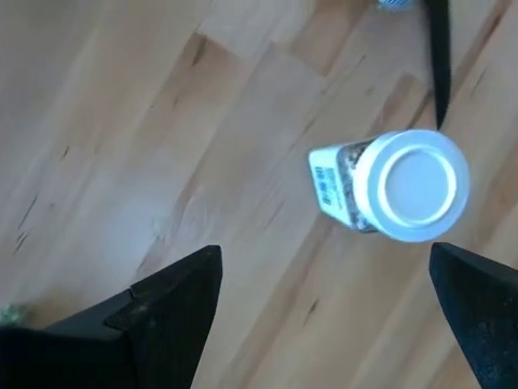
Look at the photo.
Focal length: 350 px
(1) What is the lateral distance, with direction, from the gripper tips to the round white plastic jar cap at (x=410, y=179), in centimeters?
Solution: That's 3.7 cm right.
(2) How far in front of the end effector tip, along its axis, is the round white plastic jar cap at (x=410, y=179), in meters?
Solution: Estimated 0.034 m.
